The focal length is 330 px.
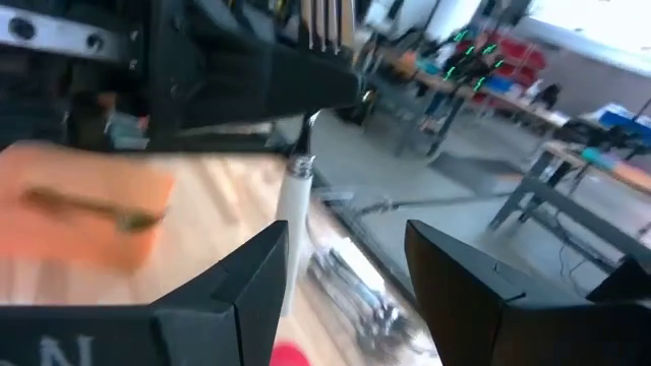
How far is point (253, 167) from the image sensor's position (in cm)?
67.8

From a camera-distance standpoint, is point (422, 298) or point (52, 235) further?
point (52, 235)

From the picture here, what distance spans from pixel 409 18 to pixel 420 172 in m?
1.918

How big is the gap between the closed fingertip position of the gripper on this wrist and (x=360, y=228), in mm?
500

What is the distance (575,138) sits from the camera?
2.623 m

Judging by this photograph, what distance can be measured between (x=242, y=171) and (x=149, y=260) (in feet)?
0.902

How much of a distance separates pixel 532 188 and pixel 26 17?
2989mm

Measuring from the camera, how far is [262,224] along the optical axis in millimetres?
539

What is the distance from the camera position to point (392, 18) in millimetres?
3875

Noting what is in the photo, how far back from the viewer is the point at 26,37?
10.1 centimetres

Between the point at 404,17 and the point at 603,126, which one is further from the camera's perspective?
the point at 404,17

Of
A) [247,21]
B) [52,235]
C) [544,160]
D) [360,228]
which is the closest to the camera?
[247,21]

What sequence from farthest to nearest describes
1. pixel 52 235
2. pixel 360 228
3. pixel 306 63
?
1. pixel 360 228
2. pixel 52 235
3. pixel 306 63

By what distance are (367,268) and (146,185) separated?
349mm

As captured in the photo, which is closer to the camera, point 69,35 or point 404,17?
point 69,35

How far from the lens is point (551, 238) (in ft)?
9.787

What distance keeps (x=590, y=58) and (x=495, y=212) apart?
3300 millimetres

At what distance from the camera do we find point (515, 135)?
18.946ft

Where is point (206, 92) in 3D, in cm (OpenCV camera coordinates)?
(-4.9, -3.6, 13.8)

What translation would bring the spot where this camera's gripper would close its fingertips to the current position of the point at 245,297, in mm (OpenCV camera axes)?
(-26, 5, -45)

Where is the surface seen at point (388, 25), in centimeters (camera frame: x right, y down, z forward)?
(74.3, -176.2, 379.0)

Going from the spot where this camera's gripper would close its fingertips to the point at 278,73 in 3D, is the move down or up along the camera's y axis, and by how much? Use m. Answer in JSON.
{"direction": "up", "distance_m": 0.060}

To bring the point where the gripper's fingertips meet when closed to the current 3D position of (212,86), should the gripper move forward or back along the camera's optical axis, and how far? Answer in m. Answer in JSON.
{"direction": "forward", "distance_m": 0.029}

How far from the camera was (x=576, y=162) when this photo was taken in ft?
7.515

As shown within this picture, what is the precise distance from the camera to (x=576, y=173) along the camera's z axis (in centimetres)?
267.8

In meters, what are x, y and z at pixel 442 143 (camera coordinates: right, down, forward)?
(1.548, -0.456, 4.278)

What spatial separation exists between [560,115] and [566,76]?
0.565 metres
